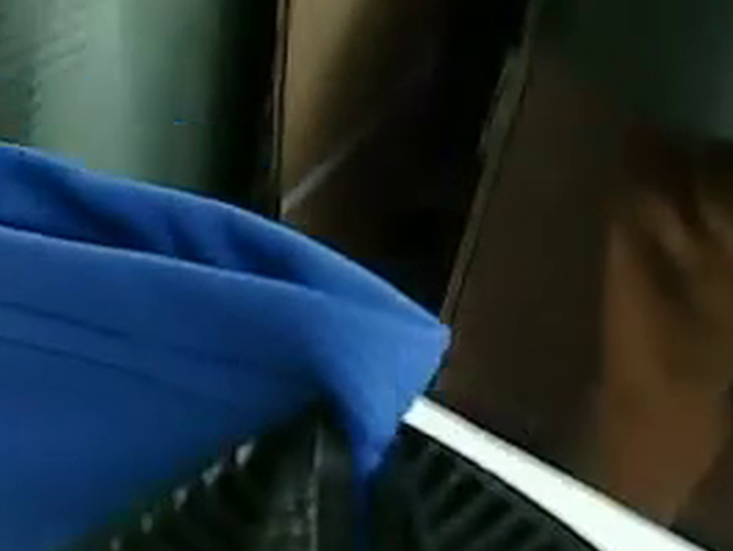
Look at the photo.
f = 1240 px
The picture puts pixel [347, 89] at a depth of 7 ft.
Of the pair pixel [311, 195] and pixel [593, 508], the one farther out is pixel [311, 195].
Pixel [300, 485] and pixel [347, 89] sit about 7 ft from each other.
